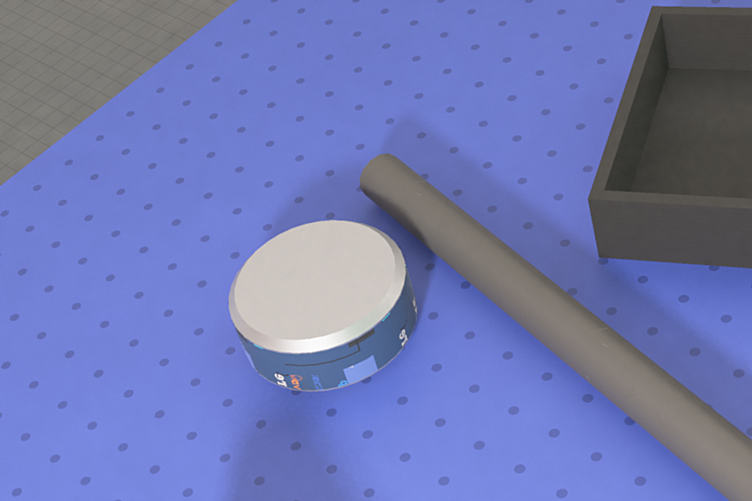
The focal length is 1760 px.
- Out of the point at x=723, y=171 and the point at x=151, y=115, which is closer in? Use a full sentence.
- Measured from the camera, the closer of the point at x=723, y=171 and the point at x=151, y=115 is the point at x=723, y=171.
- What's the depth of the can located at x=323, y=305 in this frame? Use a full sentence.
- Relative to the camera, the can located at x=323, y=305 sits at a depth of 31.6 inches.
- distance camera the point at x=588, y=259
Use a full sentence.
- The point at x=588, y=259 sits 32.9 inches from the camera.
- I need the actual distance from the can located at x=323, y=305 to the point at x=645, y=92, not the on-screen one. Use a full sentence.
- The direct distance between the can located at x=323, y=305 and the point at x=645, y=92 works out to 7.9 inches.
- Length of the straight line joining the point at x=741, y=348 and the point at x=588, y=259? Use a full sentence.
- The Euclidean distance from the point at x=741, y=348 to the point at x=588, y=259 measures 3.7 inches.
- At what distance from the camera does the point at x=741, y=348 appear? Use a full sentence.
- From the lens, the point at x=741, y=348 is about 30.5 inches away.
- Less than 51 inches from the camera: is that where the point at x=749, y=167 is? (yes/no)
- yes
